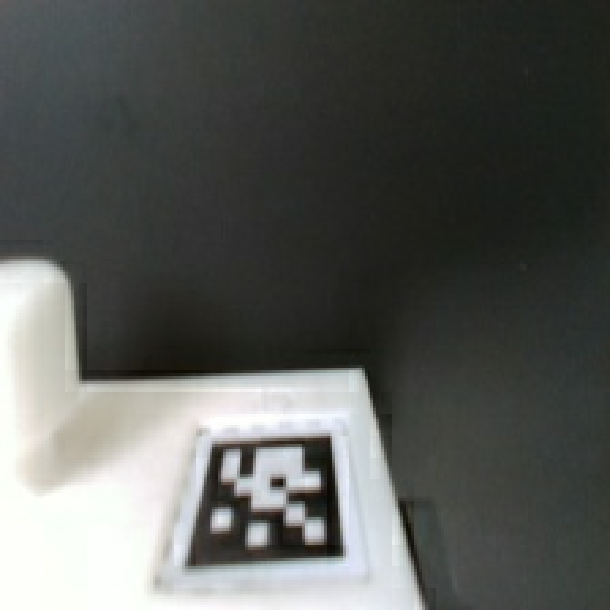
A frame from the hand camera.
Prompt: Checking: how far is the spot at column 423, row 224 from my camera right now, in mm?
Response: 100 mm.

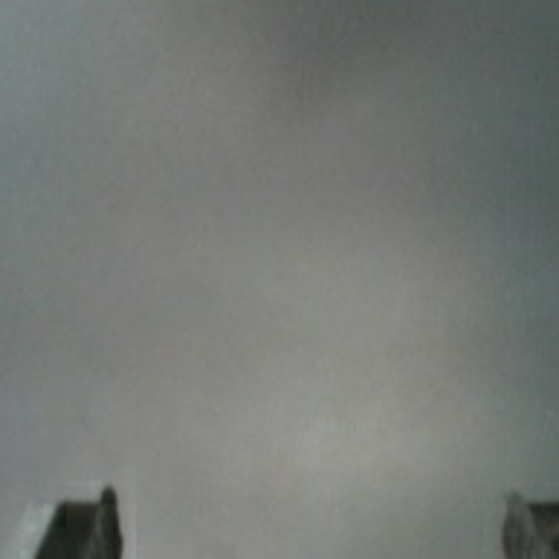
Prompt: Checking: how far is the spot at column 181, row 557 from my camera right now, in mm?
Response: 151 mm.

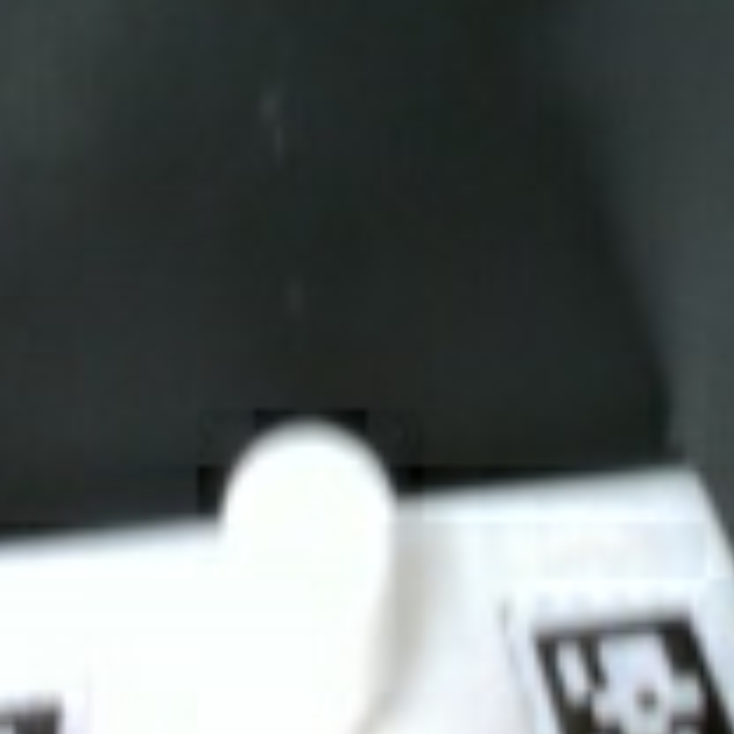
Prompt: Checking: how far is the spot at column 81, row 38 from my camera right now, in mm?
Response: 123 mm.

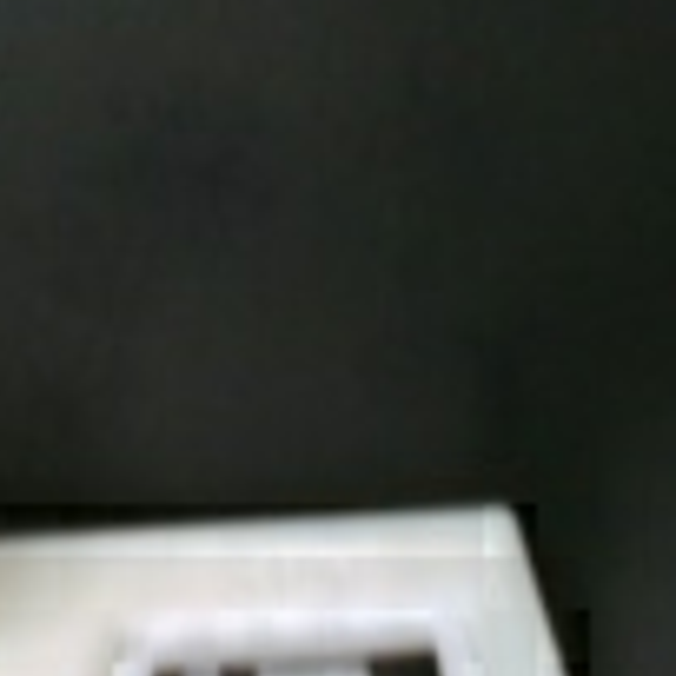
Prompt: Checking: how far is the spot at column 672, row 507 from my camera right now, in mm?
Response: 97 mm.

